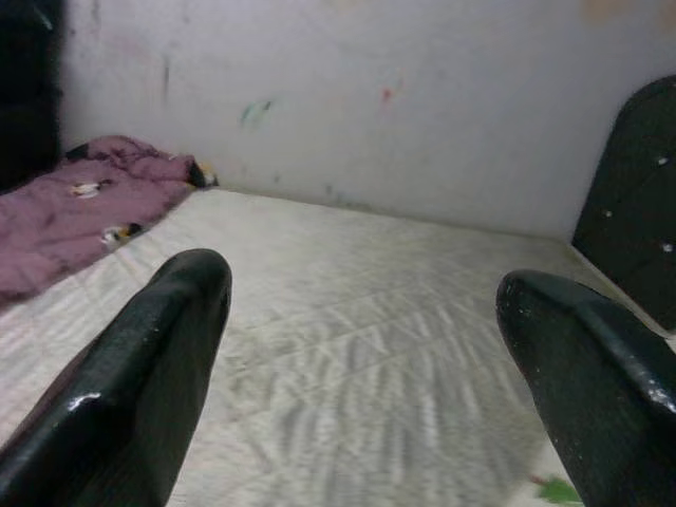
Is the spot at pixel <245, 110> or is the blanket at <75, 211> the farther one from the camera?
spot at pixel <245, 110>
